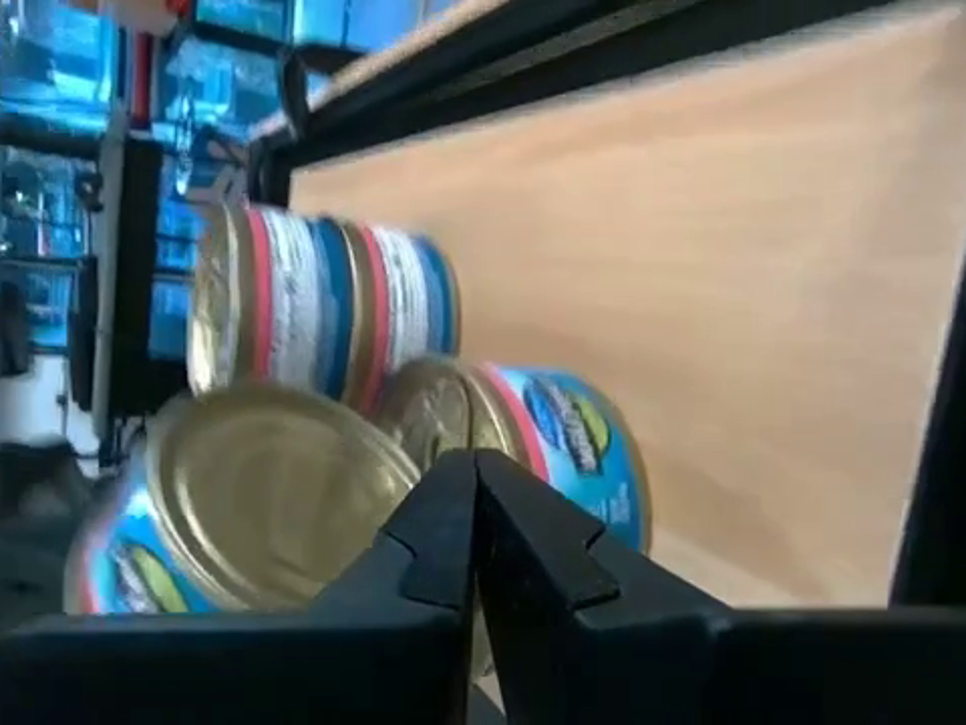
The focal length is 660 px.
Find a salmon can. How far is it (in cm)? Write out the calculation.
Location: (327, 295)
Opposite edges: (194, 295), (458, 324)
Size in pixels = sqrt((458 - 194)**2 + (324 - 295)**2) = 266 px
Physical size ~ 9.8 cm
Depth = focal length * physical size / size in pixels = 660 * 9.8 / 266 = 24.3 cm
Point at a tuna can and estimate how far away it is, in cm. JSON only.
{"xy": [522, 411], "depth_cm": 16.2}
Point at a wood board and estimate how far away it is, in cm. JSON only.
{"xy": [697, 222], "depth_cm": 15.8}
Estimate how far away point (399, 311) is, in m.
0.238
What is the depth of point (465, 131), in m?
0.254
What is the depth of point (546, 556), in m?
0.069
